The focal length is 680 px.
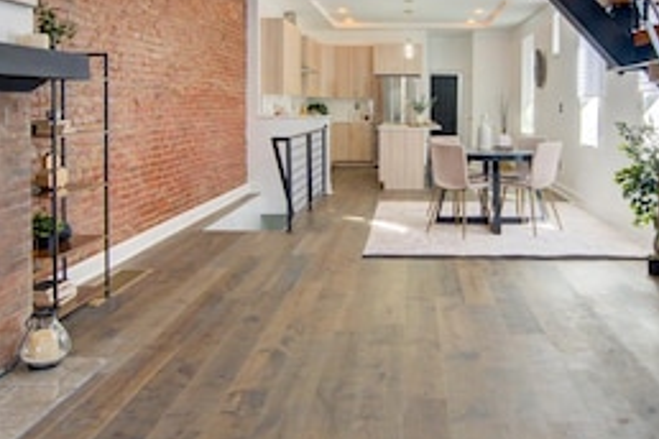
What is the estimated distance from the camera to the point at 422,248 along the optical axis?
17.9 feet

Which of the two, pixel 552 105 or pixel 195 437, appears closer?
pixel 195 437

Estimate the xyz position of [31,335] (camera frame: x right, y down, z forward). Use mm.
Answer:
(-1290, 478, 3223)

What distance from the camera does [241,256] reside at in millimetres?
5326

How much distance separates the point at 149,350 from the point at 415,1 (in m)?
7.05

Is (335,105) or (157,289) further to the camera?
(335,105)

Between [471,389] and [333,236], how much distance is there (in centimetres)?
332

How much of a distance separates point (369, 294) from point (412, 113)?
736 cm

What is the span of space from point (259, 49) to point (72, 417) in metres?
6.67

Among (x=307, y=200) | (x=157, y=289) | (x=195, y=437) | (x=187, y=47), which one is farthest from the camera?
(x=307, y=200)

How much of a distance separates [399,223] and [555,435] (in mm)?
4244

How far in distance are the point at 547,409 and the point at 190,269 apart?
2.91 metres

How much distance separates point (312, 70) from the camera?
11270 mm

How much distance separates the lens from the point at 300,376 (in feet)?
10.2

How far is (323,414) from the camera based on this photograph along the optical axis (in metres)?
2.73

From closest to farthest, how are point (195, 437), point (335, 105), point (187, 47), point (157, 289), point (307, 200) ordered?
1. point (195, 437)
2. point (157, 289)
3. point (187, 47)
4. point (307, 200)
5. point (335, 105)

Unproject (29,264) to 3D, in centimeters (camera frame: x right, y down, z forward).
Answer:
(-137, 17, 334)

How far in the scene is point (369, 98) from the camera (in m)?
12.3

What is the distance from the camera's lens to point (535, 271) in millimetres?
4755

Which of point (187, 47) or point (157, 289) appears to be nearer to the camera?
point (157, 289)

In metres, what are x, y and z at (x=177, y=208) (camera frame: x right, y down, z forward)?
(-1.35, -0.16, 6.38)

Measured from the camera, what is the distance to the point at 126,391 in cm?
299

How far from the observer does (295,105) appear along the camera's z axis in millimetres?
10655
